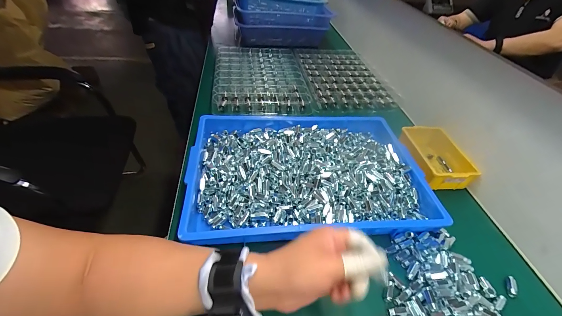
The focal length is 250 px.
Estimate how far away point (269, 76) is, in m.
0.721
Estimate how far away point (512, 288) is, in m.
0.367
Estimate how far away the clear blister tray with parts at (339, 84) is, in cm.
79.2
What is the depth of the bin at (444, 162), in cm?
52.8
